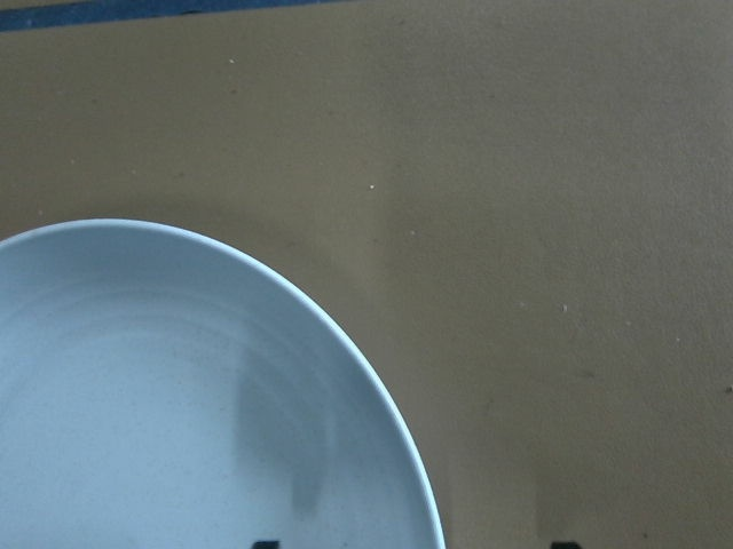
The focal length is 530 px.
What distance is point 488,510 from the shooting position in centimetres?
17.1

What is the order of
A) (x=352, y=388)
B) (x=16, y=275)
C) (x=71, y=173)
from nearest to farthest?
1. (x=352, y=388)
2. (x=16, y=275)
3. (x=71, y=173)

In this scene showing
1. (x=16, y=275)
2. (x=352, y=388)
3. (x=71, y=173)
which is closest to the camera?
(x=352, y=388)

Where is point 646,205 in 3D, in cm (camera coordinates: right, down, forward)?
(8.9, -2.2, 17.0)

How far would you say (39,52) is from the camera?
8.64 inches

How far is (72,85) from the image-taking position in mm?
215

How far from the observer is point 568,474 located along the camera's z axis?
167 millimetres

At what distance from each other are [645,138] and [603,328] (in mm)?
63

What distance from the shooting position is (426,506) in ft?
0.50

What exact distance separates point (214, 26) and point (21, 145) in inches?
3.72

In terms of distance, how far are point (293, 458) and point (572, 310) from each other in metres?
0.10

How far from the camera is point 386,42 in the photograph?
7.52 inches

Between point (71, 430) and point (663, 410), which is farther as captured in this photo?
point (71, 430)

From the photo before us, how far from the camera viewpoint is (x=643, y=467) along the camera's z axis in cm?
16.3

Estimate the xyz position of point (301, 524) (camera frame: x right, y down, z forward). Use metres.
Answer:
(-0.022, 0.084, 0.176)

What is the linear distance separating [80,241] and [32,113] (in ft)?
0.26

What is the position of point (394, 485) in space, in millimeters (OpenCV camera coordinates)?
(8, 64, 160)

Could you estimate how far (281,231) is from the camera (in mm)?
192

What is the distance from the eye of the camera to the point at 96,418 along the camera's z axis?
193 mm

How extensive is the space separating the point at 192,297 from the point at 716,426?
0.17 meters

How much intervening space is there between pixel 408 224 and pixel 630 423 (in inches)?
3.75

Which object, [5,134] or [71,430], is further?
[5,134]

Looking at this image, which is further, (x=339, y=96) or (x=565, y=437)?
(x=339, y=96)
